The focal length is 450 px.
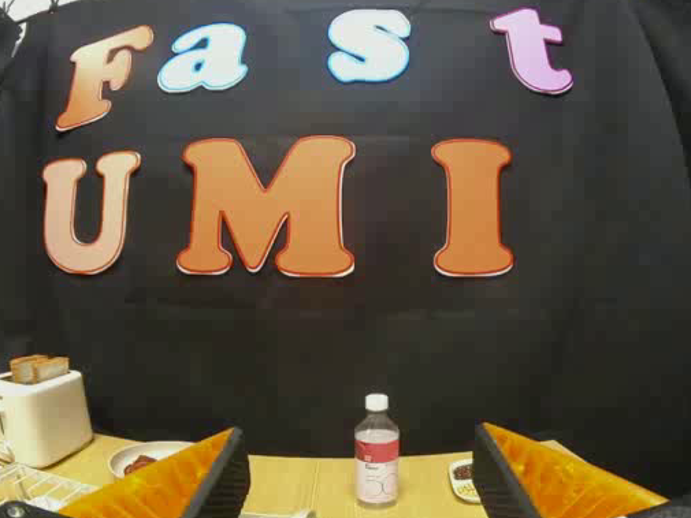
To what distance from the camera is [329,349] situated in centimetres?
80.1

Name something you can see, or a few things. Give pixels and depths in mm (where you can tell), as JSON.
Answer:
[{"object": "clear bottle", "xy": [378, 450]}, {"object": "small bowl", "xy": [149, 457]}, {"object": "small dish", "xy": [464, 485]}, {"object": "white toaster", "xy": [33, 416], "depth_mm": 505}]

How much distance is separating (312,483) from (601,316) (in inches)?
25.06

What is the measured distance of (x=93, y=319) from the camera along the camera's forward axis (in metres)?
0.833

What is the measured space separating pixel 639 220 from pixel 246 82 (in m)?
0.899

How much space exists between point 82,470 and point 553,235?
0.975 meters

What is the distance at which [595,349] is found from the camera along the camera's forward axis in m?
0.770

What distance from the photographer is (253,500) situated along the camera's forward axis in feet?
1.764

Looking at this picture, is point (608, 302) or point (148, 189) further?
point (148, 189)

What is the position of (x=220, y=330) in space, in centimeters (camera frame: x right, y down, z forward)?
(-23.5, 15.4, 81.4)

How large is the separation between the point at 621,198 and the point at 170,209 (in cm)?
92.7

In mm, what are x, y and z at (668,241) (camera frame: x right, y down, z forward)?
(690, -40, 779)

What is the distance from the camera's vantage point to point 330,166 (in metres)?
0.838

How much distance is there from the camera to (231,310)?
2.682 feet

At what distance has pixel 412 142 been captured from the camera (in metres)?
0.839

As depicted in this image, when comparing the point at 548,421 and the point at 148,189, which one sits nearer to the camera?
the point at 548,421

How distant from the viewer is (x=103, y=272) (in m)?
0.842
